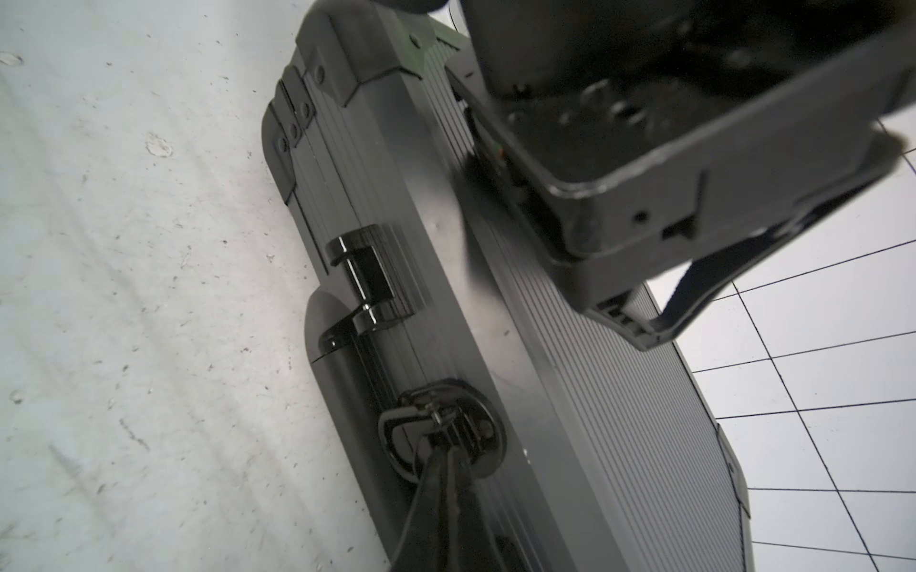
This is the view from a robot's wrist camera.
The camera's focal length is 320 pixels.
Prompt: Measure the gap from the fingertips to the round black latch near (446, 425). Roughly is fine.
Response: 1 centimetre

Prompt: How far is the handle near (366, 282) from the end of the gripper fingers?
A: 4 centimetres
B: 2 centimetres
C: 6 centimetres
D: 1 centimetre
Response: C

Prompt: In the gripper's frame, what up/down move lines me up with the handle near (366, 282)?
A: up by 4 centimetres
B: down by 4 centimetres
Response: A

